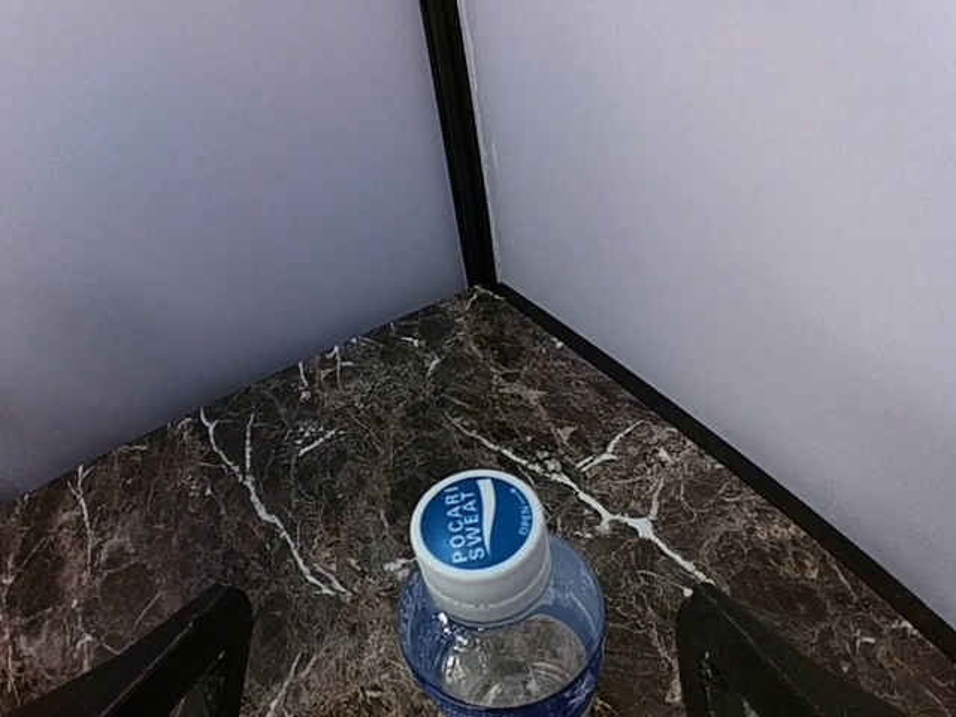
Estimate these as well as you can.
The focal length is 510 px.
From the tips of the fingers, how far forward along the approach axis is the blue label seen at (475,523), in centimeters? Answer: 1.8
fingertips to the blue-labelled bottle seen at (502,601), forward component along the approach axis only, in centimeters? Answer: 0.9
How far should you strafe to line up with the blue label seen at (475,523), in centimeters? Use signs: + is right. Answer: 0.2
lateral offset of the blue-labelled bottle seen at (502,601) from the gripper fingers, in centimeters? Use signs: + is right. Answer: 0.8
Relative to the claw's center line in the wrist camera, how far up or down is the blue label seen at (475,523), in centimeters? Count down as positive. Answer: -1.0
